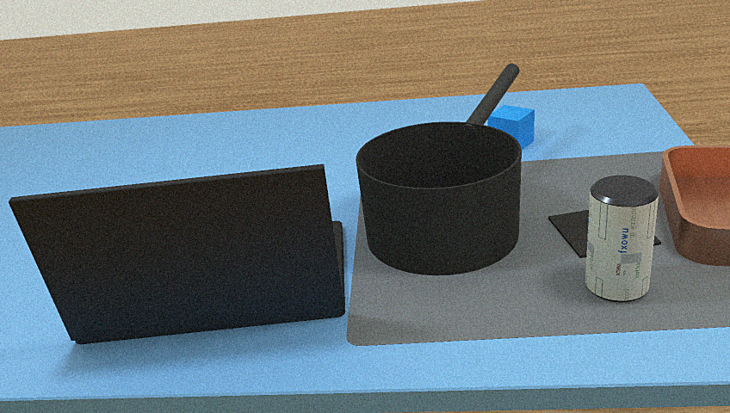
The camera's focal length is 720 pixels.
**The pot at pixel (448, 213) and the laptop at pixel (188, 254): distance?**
28.5 cm.

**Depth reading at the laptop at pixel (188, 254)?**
72.6 cm.

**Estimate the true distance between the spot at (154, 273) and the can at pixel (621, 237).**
47.5 cm.

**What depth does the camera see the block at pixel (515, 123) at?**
110.4 cm.

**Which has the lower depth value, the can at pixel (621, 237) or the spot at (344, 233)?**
The can at pixel (621, 237).

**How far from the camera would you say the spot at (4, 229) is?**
106.2 cm.

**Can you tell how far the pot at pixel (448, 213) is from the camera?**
80.0 cm.

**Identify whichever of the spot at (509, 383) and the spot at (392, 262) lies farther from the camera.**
The spot at (392, 262).

